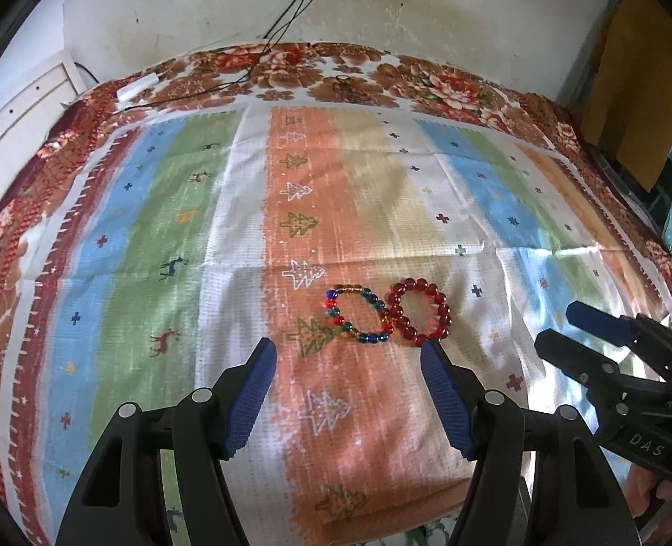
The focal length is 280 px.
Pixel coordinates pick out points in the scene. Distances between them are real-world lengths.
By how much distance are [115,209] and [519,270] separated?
0.575 meters

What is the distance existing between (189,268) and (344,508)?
0.875ft

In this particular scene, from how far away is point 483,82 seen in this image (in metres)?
0.717

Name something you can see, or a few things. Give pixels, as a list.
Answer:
- white adapter [137,86]
- multicoloured bead bracelet [356,314]
- red bead bracelet [420,313]

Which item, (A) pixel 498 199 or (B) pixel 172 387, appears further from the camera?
(A) pixel 498 199

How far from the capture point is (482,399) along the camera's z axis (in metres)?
0.070

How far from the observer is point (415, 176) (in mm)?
398

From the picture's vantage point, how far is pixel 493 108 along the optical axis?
0.679 metres

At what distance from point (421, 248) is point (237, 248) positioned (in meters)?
0.210

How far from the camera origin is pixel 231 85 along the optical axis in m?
0.551

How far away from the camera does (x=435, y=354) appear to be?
100 mm

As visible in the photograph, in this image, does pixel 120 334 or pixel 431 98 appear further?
pixel 431 98

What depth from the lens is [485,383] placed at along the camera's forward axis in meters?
0.227

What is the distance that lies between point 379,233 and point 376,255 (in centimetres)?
3.4

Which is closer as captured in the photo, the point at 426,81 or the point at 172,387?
the point at 172,387

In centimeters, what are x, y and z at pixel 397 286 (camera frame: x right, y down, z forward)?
(6.2, 1.4, 27.6)

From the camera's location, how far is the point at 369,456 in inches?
7.24

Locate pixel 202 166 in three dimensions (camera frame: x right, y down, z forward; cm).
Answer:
(-20.6, -16.2, 36.2)
